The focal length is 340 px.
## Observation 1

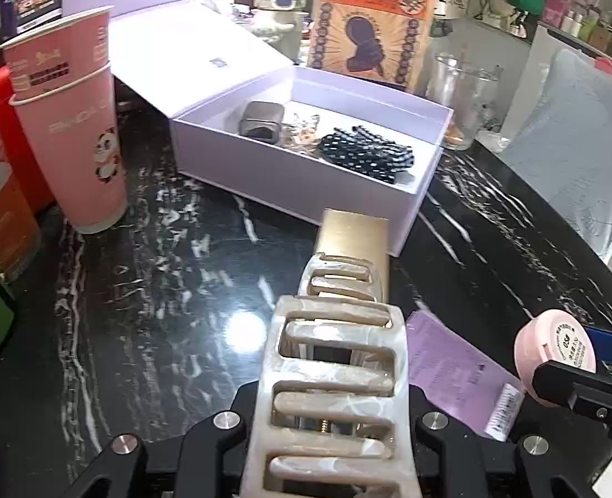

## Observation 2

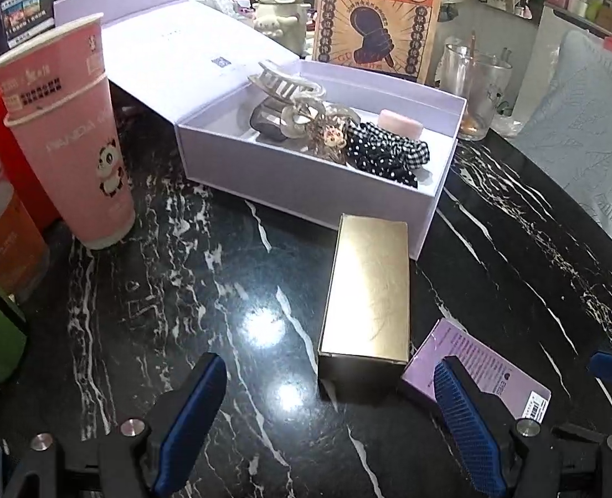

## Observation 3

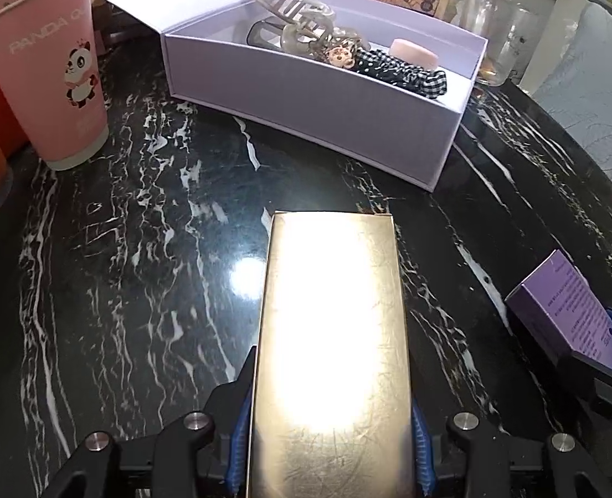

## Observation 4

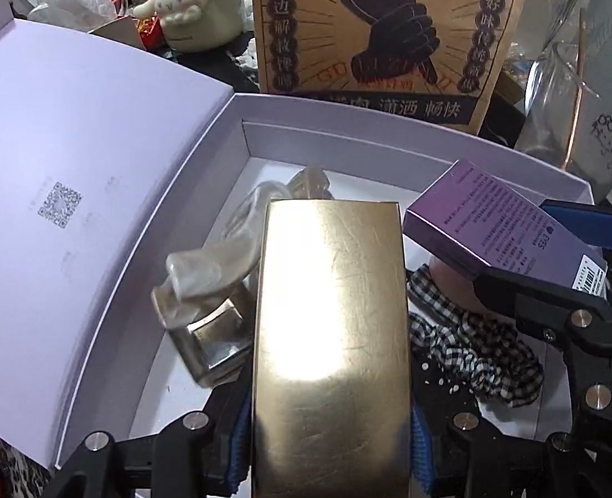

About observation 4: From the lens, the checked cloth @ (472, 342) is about 14.4 centimeters away.
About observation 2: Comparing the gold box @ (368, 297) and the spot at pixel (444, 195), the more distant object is the spot at pixel (444, 195).
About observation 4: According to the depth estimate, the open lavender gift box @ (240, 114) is 19.8 centimeters from the camera.
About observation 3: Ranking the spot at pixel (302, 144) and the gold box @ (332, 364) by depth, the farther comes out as the spot at pixel (302, 144).
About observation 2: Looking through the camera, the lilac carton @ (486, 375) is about 16.5 centimeters away.
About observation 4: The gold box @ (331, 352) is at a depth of 9.1 centimeters.
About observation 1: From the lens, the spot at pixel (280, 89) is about 41.7 centimeters away.
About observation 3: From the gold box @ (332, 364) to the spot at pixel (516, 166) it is 23.9 centimeters.
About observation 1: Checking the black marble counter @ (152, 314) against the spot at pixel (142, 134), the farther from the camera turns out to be the spot at pixel (142, 134).
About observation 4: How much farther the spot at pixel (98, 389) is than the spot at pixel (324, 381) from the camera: 3.8 centimeters.
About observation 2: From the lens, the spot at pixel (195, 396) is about 8.8 centimeters away.
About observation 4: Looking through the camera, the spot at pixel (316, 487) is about 7.1 centimeters away.
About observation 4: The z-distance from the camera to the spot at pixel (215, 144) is 18.4 centimeters.
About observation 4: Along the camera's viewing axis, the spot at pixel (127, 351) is 14.5 centimeters out.
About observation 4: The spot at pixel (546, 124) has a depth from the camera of 15.3 centimeters.
